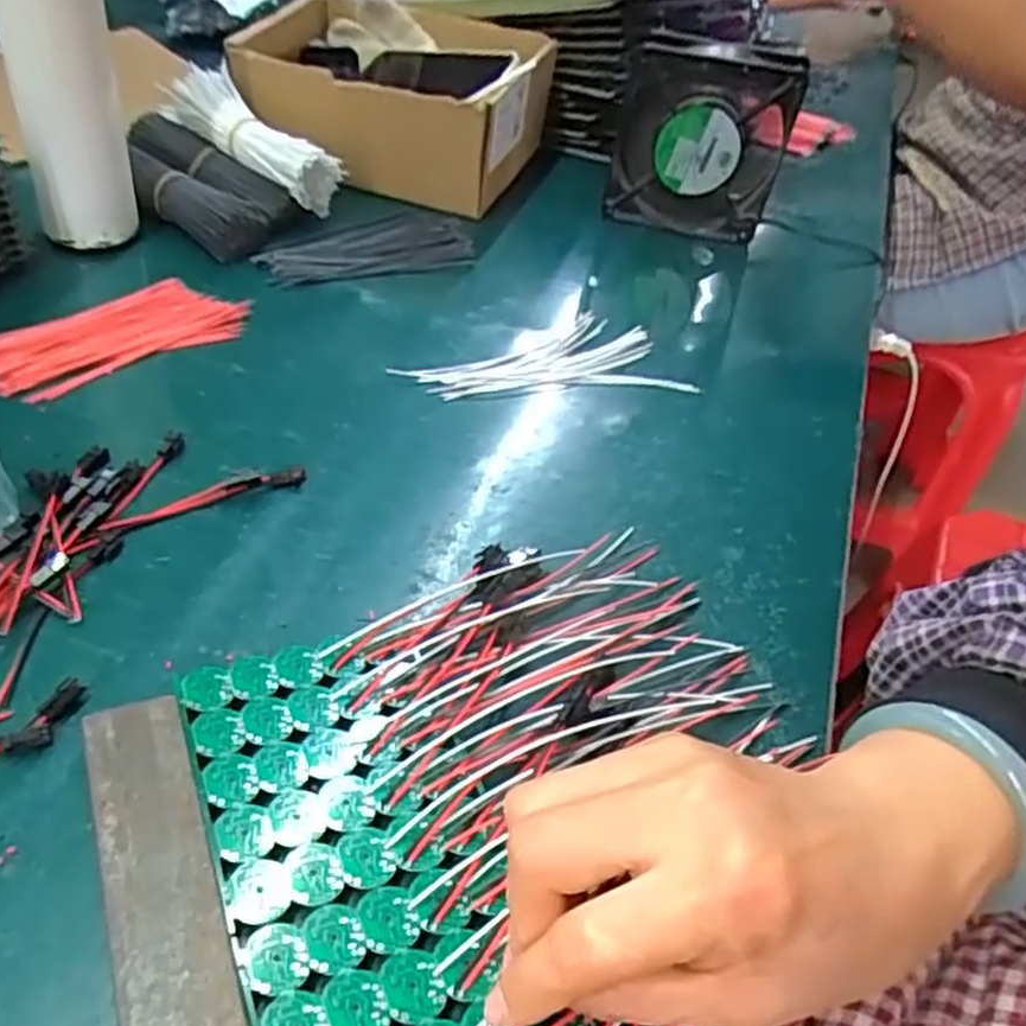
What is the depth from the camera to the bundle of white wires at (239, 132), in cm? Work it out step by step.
Edge pixels: (173, 80), (338, 188)
Actual span across the line of sight ~ 15.0 cm
Span in pixels = sqrt((338 - 173)**2 + (188 - 80)**2) = 197 px
Focal length ~ 840 px
Depth = focal length * actual span / span in pixels = 840 * 15.0 / 197 = 64.0 cm
